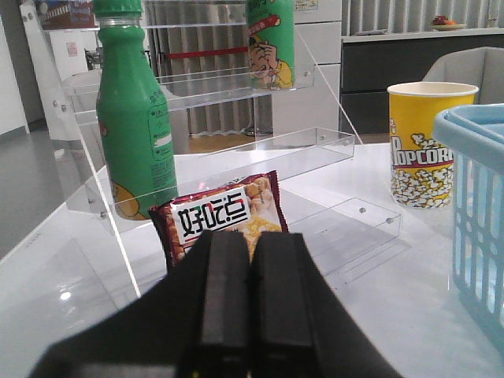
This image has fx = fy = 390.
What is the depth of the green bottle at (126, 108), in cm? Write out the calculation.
Real size ≈ 6.5 cm
Opposite edges: (96, 114), (166, 101)
Size in pixels = √((166 - 96)² + (114 - 101)²) = 71 px
Distance = focal length × real size / size in pixels = 390 × 6.5 / 71 = 35.7 cm
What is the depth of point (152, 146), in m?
0.364
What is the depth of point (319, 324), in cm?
7.3
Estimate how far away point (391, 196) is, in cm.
63.4
